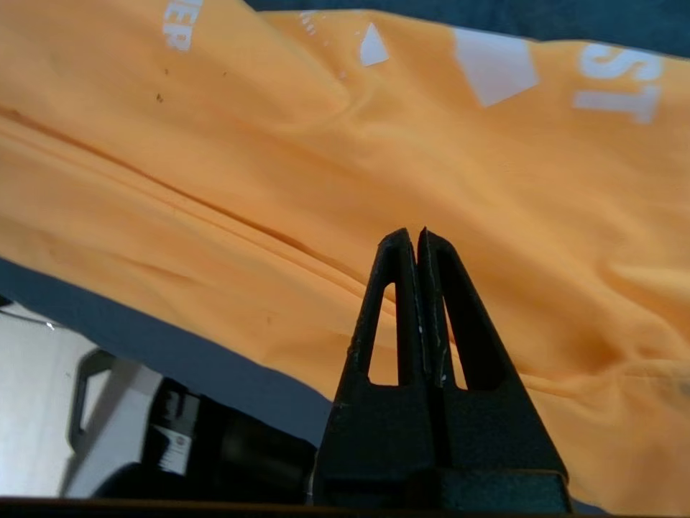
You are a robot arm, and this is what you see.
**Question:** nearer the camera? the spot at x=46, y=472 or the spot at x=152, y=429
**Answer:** spot at x=152, y=429

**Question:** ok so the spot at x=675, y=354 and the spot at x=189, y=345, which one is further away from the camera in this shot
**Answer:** spot at x=189, y=345

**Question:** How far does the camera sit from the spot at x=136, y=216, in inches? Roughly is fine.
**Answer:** 8

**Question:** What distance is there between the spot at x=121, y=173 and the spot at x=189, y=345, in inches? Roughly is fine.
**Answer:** 4

